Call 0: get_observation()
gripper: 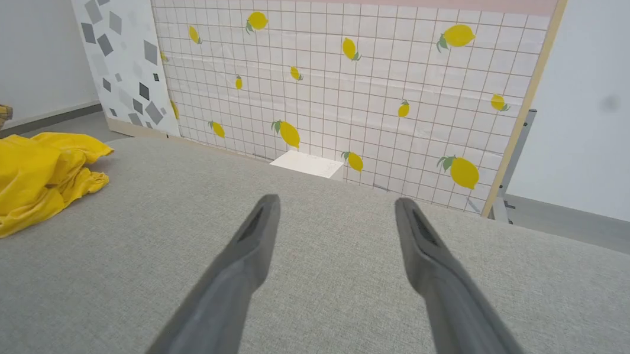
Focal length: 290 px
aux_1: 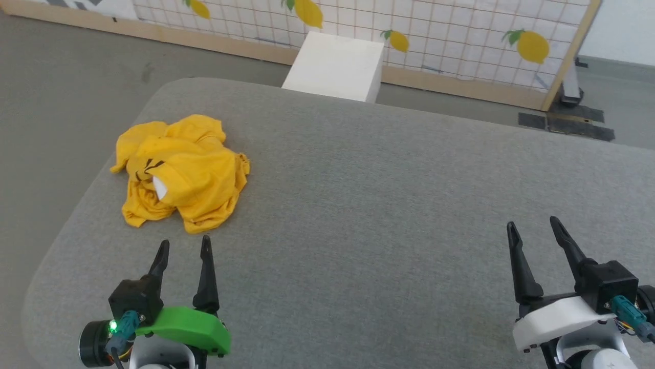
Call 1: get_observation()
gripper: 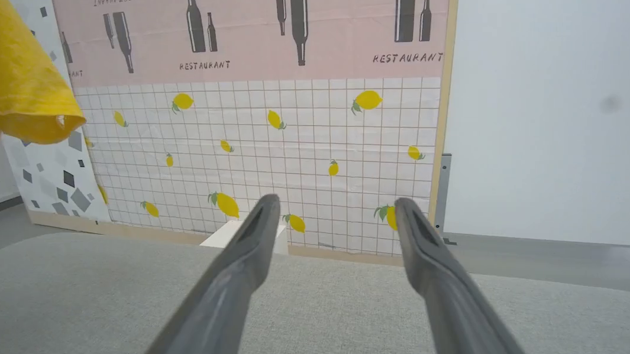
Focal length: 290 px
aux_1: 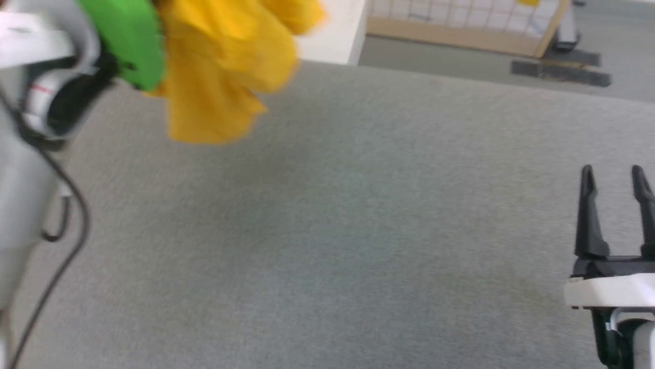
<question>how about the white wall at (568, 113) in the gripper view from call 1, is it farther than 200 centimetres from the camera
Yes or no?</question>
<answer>No</answer>
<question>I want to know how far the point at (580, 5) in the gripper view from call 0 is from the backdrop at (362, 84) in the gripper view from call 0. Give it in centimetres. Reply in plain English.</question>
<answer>The 3D distance between the point at (580, 5) in the gripper view from call 0 and the backdrop at (362, 84) in the gripper view from call 0 comes to 57.3 centimetres.</answer>
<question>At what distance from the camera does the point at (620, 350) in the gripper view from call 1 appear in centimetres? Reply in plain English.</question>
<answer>The point at (620, 350) in the gripper view from call 1 appears at a camera distance of 25.7 centimetres.</answer>
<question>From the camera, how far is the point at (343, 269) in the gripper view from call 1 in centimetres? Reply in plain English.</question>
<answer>From where the picture was taken, the point at (343, 269) in the gripper view from call 1 is about 40.0 centimetres away.</answer>
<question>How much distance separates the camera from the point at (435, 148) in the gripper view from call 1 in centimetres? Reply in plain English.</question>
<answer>From where the picture was taken, the point at (435, 148) in the gripper view from call 1 is about 76.2 centimetres away.</answer>
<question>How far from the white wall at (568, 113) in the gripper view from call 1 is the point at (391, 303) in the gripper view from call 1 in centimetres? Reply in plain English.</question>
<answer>The 3D distance between the point at (391, 303) in the gripper view from call 1 and the white wall at (568, 113) in the gripper view from call 1 comes to 86.4 centimetres.</answer>
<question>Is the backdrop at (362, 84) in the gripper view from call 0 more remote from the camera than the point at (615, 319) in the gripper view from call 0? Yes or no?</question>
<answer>Yes</answer>
